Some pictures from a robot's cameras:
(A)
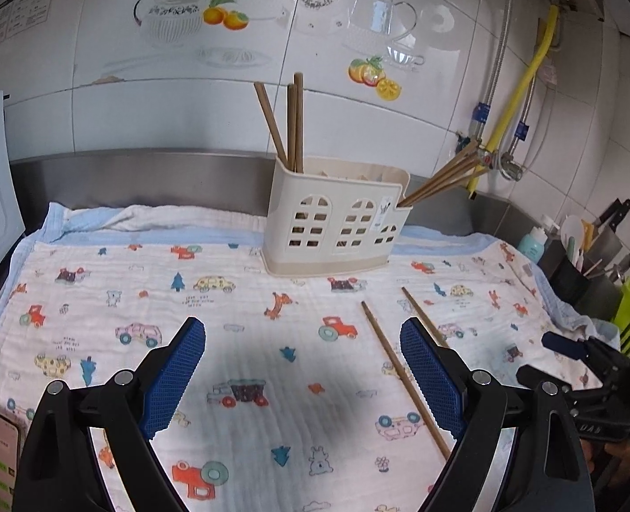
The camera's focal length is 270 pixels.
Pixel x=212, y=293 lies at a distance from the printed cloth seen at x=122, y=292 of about 11.3cm.
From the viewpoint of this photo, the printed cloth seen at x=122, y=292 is 25.9cm away.
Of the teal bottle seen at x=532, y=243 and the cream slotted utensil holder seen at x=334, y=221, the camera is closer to the cream slotted utensil holder.
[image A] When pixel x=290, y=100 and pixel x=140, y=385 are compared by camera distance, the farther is pixel x=290, y=100.
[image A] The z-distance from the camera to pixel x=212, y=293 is 29.9cm.
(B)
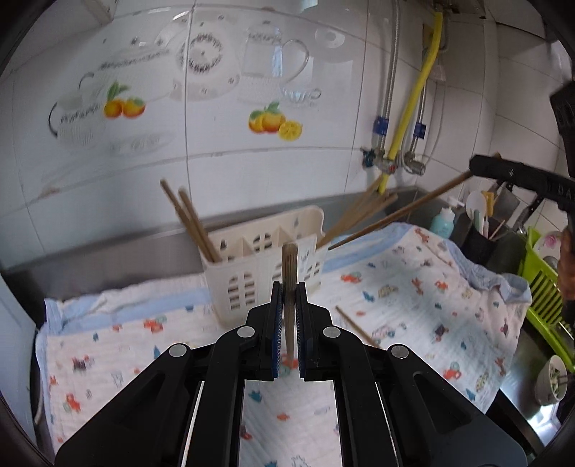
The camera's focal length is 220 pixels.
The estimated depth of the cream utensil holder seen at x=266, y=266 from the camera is 27.3cm.
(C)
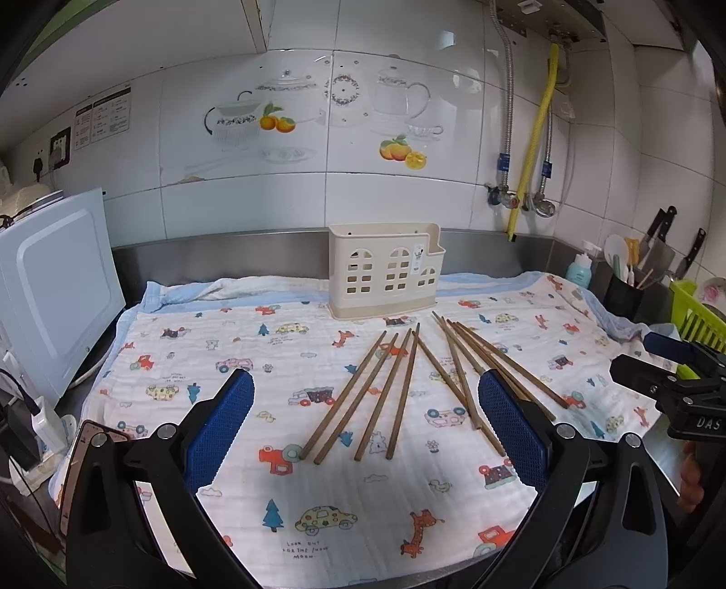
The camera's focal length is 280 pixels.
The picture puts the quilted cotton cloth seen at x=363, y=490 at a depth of 20.5cm.
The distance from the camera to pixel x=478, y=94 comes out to 46.0cm.
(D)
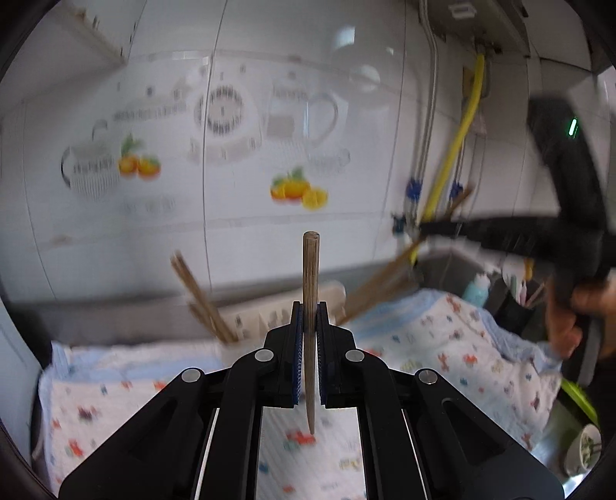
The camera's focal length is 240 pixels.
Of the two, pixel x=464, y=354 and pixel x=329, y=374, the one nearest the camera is pixel x=329, y=374.
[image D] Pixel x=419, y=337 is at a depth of 45.5cm.
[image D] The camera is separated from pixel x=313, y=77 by 28.6cm.
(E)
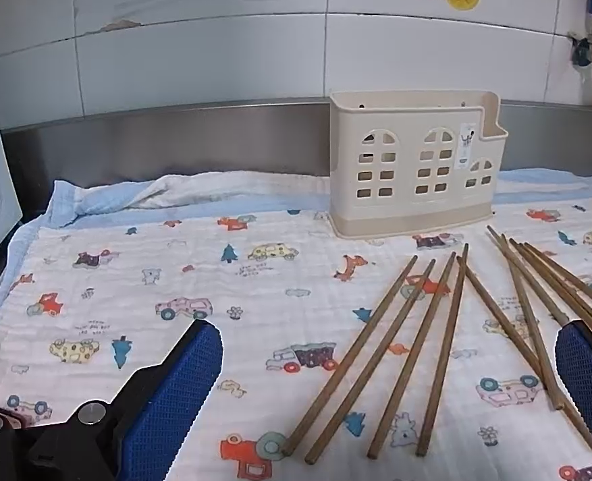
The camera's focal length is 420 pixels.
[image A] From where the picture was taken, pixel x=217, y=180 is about 37.5cm away.
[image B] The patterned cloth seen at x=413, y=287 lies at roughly 41.0cm from the camera.
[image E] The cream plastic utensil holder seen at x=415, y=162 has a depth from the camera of 39.4cm.
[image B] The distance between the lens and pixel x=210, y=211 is 36.7cm.
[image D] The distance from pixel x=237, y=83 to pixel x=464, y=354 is 64.5cm.
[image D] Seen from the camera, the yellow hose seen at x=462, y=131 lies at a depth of 35.5cm.
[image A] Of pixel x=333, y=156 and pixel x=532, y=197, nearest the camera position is pixel x=333, y=156.
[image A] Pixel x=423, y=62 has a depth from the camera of 35.2cm.
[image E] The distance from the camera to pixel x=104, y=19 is 43.3cm.
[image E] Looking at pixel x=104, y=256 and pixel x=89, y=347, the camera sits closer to pixel x=89, y=347.
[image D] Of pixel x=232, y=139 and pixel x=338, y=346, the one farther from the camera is pixel x=232, y=139.
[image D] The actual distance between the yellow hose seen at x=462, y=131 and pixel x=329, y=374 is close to 49.1cm.
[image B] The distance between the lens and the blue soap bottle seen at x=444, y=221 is 50.1cm.
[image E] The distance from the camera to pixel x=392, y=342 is 31.4cm.
